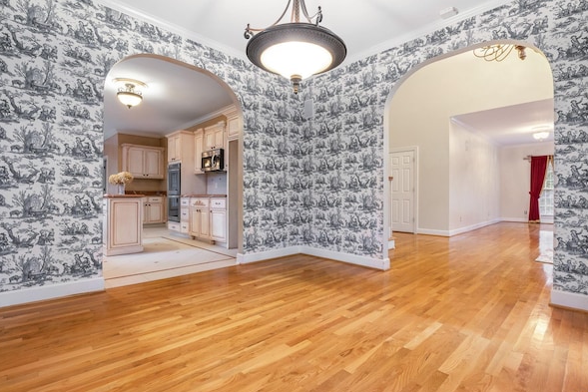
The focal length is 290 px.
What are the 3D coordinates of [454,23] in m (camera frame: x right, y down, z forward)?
(1.75, -1.88, 3.11)

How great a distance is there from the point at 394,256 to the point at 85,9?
4.84 m

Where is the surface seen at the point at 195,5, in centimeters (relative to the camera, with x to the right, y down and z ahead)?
(-103, -199, 302)

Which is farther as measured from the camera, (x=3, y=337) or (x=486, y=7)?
(x=486, y=7)

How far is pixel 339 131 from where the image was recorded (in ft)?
13.8

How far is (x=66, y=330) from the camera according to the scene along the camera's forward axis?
6.79ft

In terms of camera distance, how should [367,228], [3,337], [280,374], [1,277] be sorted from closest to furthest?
1. [280,374]
2. [3,337]
3. [1,277]
4. [367,228]

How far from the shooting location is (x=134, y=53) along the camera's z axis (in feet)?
10.2

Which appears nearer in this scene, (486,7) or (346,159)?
(486,7)

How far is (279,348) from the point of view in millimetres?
1818

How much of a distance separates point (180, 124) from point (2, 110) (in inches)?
227

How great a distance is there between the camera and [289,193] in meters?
4.54

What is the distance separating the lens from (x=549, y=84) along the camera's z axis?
5369mm

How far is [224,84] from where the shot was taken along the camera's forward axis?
3847 mm

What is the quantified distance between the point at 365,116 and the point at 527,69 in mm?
4206

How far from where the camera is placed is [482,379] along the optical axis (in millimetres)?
1501

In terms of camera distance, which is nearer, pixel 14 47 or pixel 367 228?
pixel 14 47

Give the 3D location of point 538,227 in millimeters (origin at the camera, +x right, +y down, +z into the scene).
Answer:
(6902, 900, 8025)

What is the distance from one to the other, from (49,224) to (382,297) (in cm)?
314

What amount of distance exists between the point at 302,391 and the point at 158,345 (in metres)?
1.01

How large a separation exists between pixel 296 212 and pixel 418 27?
9.67ft

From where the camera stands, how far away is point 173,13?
315 centimetres

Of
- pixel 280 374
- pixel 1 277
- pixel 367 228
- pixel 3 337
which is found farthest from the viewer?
pixel 367 228
